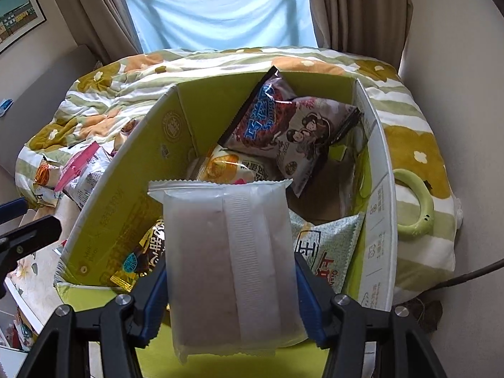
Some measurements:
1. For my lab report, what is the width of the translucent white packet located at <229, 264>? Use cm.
Probably around 6.0 cm.
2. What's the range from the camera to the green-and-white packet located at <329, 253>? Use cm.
15.7 cm, roughly.
